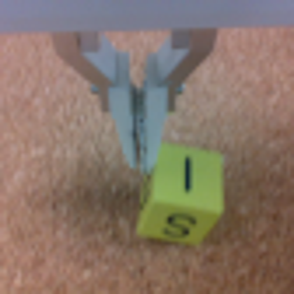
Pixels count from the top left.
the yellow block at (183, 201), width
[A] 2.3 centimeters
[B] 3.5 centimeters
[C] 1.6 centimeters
[B]
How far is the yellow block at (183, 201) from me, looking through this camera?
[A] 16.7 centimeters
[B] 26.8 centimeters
[A]
